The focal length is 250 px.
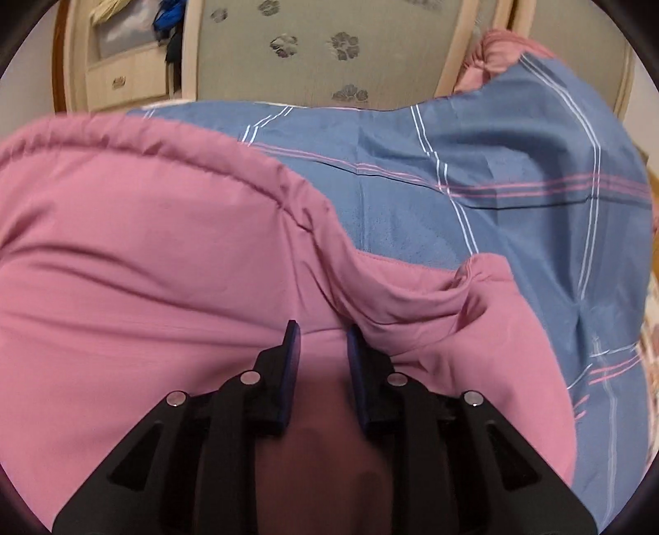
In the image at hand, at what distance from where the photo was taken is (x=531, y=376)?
71 millimetres

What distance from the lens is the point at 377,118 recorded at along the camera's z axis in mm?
481

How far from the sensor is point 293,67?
557 mm

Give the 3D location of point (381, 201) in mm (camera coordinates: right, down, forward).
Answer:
(63, -76, 273)

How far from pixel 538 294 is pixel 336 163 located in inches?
12.62

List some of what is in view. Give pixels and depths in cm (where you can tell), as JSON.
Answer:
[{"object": "pink quilt", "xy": [503, 54]}, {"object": "padded headboard", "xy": [309, 50]}, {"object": "blue sheet", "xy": [494, 185], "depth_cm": 32.3}]

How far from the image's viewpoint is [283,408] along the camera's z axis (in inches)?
2.62

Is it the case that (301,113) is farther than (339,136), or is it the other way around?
(301,113)

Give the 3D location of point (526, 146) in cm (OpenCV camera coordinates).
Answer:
(32.7, -20.0, 27.9)

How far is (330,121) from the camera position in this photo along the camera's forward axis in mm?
433

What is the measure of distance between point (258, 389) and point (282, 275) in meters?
0.062

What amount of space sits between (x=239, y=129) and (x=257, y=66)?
41.3 centimetres

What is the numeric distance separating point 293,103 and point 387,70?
0.305 metres

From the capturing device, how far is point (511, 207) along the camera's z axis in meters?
0.316

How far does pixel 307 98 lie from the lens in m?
0.640

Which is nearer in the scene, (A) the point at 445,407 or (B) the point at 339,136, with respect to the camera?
(A) the point at 445,407

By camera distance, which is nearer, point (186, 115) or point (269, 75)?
point (186, 115)

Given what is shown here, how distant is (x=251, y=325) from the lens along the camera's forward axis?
11.8cm
